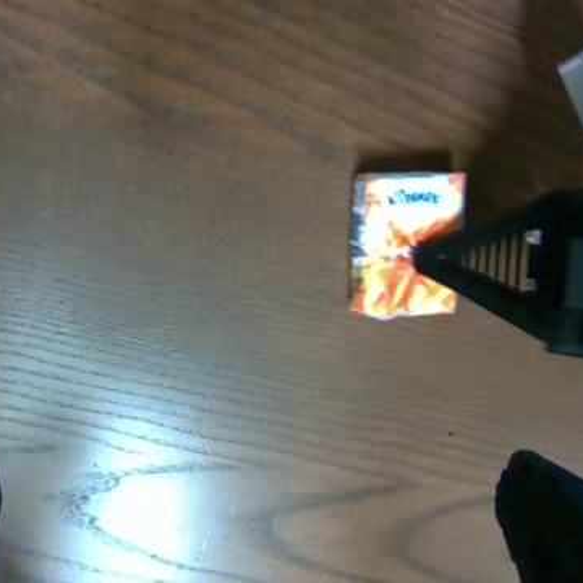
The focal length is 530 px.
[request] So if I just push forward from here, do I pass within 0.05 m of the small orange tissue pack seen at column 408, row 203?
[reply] no
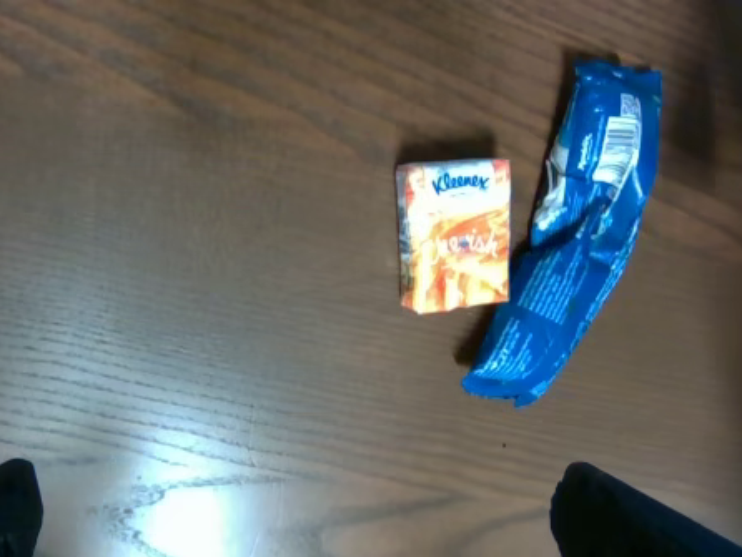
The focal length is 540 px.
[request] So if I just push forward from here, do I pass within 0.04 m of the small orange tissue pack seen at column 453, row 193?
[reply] no
